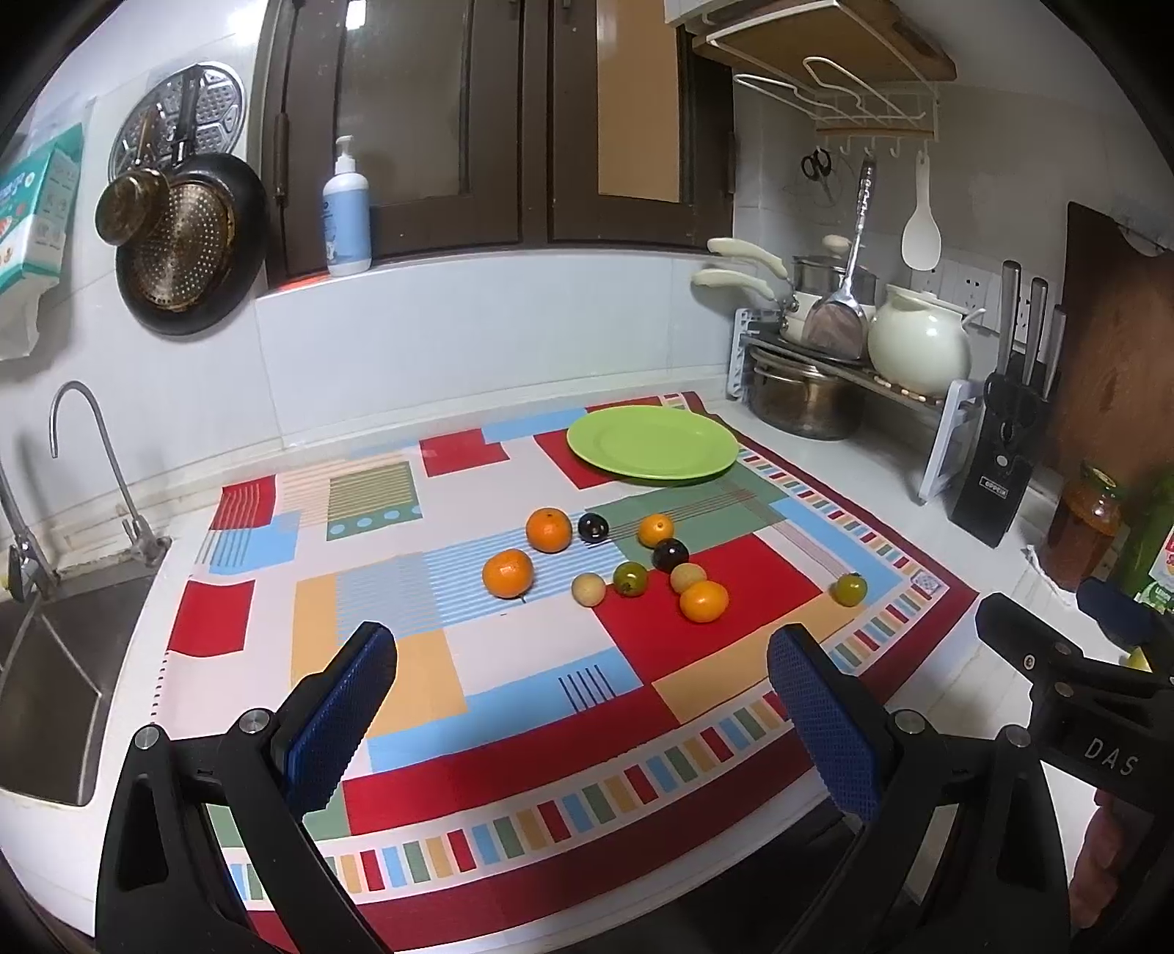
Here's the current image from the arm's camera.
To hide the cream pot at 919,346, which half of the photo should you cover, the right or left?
Right
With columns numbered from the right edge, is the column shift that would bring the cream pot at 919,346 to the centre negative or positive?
Positive
